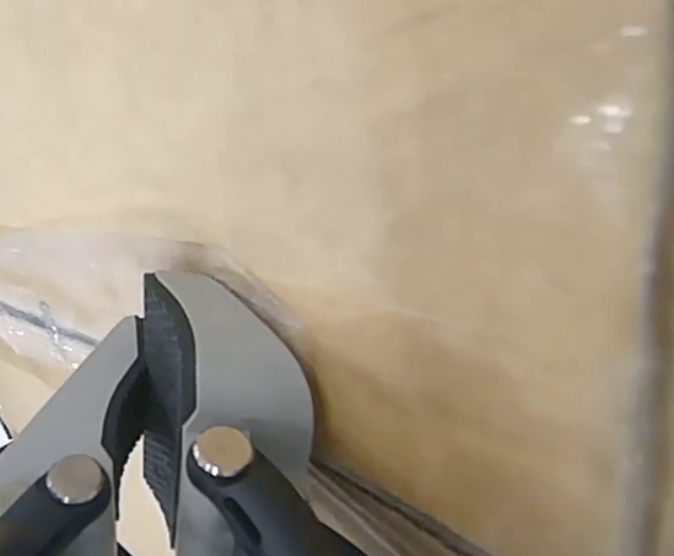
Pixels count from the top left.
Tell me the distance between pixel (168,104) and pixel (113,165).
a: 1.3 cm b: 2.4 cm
b
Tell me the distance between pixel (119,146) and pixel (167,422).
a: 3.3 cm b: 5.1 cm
b
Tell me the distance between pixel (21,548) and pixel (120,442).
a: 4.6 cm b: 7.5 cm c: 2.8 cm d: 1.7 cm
c
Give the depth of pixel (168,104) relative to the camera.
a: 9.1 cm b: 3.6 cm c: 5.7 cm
a
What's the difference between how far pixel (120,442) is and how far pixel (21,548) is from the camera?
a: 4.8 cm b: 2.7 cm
b
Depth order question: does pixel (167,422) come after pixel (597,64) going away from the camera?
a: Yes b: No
a
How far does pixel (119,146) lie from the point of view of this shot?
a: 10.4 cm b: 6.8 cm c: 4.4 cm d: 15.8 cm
a
